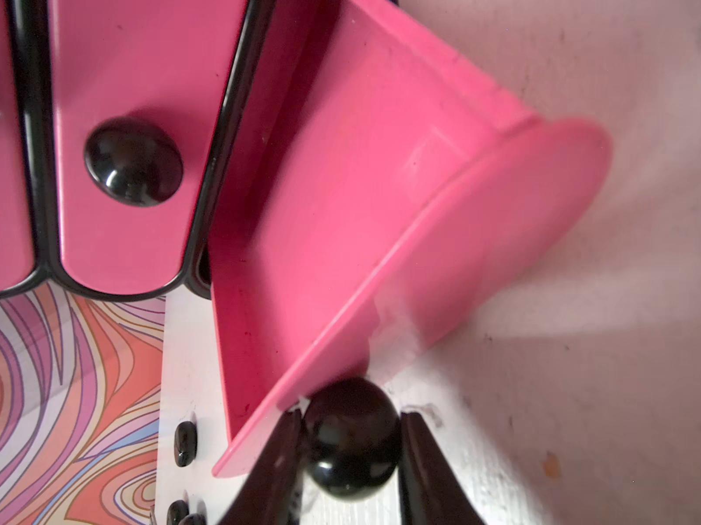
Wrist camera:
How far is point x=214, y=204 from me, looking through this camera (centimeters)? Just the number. 15.9
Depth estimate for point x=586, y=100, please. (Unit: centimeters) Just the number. 7.6
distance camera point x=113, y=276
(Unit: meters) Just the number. 0.162
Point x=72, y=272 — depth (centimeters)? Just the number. 15.3
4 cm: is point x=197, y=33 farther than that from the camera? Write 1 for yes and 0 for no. 1
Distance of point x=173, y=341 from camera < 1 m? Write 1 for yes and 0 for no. 1
